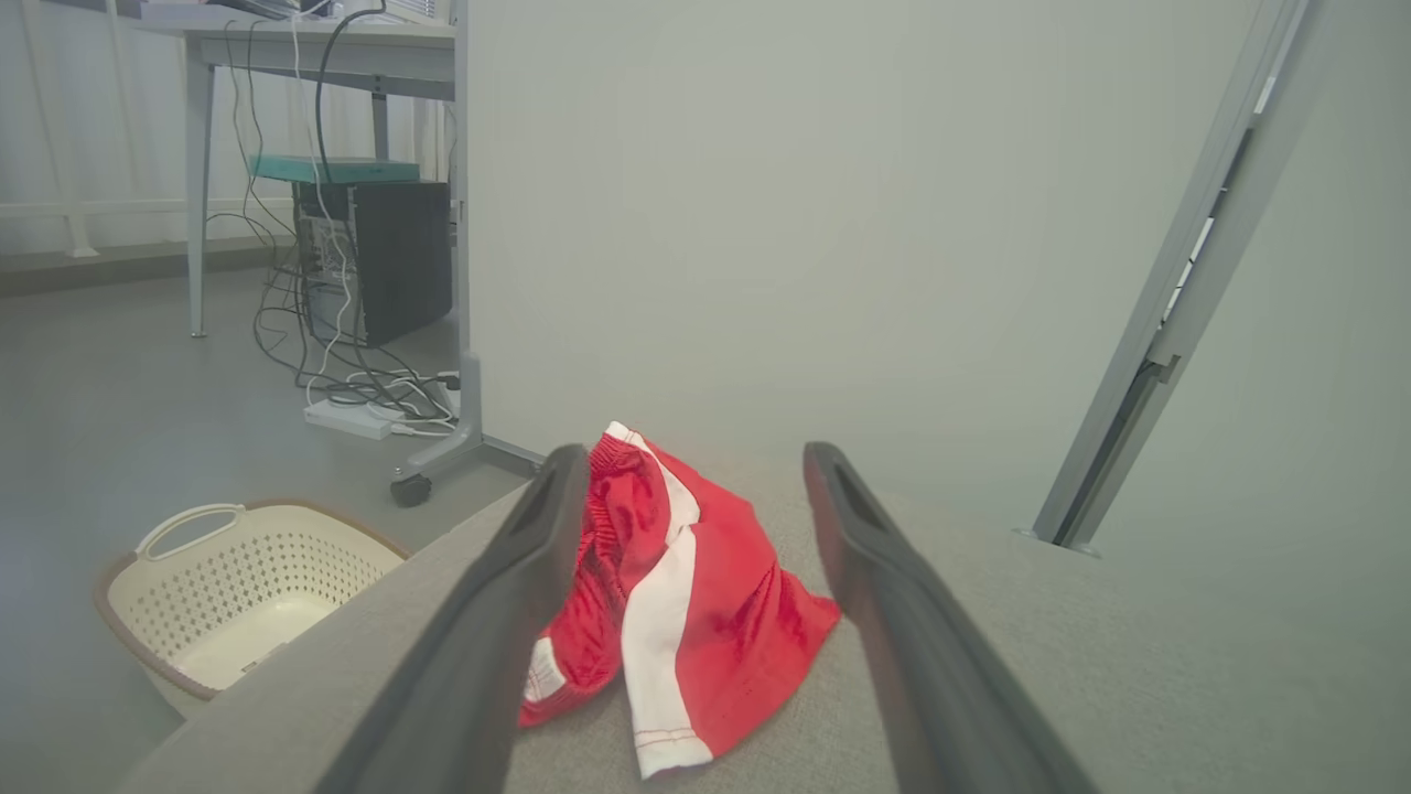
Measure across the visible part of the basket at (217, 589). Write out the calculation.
True size ≈ 24.4 cm
Opposite edges: (132, 652), (326, 510)
Size in pixels = √((326 − 132)² + (652 − 510)²) = 240 px
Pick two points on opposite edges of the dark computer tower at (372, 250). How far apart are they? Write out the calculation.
True size ≈ 45.8 cm
Opposite edges: (371, 182), (374, 346)
Size in pixels = √((374 − 371)² + (346 − 182)²) = 164 px
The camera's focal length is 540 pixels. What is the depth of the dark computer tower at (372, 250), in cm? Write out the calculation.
Depth = focal length × true size ÷ size in pixels = 540 × 45.8 ÷ 164 = 150.8 cm
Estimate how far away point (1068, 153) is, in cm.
56.3
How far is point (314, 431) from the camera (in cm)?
115.2
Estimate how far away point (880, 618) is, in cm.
7.2
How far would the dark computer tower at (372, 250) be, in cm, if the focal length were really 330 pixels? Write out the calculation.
Depth = focal length × true size ÷ size in pixels = 330 × 45.8 ÷ 164 = 92.2 cm
